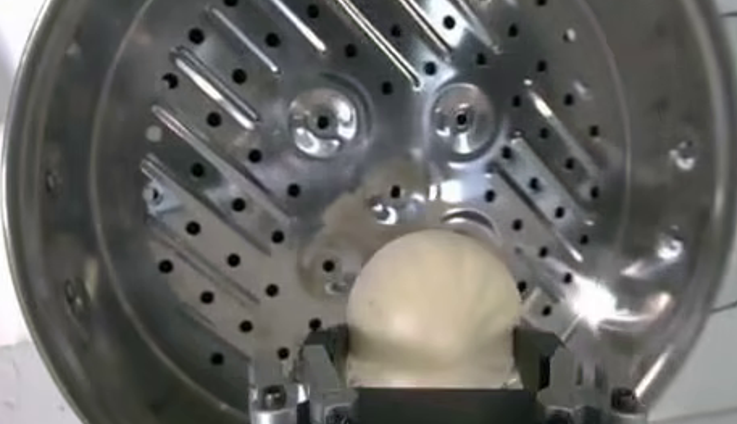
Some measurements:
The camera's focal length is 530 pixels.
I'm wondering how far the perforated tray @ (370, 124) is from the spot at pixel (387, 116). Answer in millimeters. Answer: I get 10 mm.
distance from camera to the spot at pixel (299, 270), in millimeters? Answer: Maybe 274 mm.
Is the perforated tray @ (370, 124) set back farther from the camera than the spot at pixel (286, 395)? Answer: Yes
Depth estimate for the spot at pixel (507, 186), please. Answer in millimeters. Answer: That's 290 mm.
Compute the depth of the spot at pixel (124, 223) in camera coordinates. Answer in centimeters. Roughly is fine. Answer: It's 25 cm away.
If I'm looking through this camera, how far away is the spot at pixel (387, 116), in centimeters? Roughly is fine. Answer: It's roughly 27 cm from the lens.
